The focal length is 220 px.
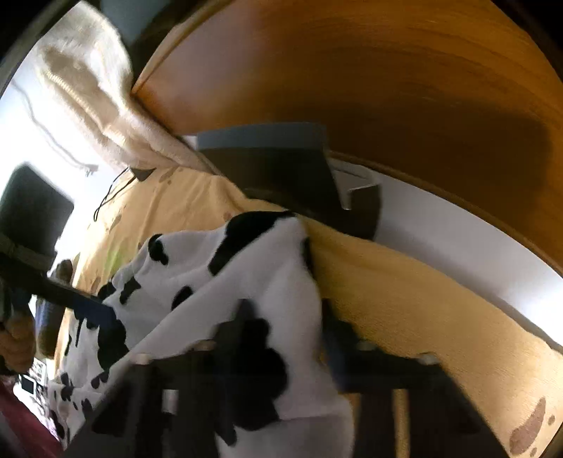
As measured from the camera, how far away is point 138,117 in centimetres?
22.8

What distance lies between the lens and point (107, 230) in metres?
0.315

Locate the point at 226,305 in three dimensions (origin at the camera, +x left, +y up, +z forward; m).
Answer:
(0.029, -0.031, 0.104)

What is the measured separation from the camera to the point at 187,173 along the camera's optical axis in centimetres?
27.3

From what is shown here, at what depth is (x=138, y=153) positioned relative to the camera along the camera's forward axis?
281mm

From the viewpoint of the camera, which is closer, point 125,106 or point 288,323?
point 288,323

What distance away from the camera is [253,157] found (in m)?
0.107

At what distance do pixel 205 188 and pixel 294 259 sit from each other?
0.173 m

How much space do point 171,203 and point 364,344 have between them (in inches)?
10.25

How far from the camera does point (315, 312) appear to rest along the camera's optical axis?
8.9 cm

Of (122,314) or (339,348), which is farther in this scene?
(122,314)

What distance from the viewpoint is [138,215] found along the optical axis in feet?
0.904

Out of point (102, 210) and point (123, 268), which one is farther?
point (102, 210)

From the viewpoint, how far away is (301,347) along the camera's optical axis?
0.082 m

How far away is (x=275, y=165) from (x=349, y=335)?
0.285ft

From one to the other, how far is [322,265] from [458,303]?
0.290 ft

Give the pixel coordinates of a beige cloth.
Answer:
(92, 88)

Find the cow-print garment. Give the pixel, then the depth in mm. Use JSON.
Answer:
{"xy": [274, 268], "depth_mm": 104}

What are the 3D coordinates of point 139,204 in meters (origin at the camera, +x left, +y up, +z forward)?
(0.235, 0.063, 0.293)
